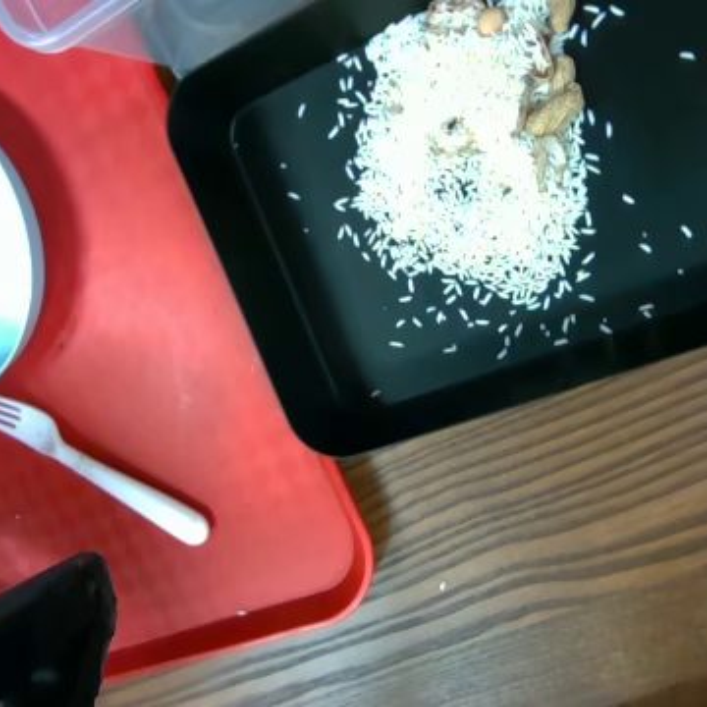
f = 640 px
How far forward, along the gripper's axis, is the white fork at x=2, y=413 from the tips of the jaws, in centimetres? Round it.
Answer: 26 cm.
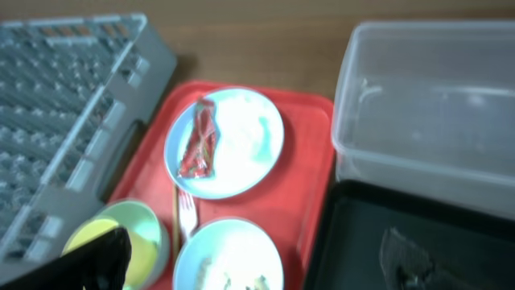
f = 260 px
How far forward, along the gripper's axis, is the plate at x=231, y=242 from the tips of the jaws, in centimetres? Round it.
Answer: 16 cm.
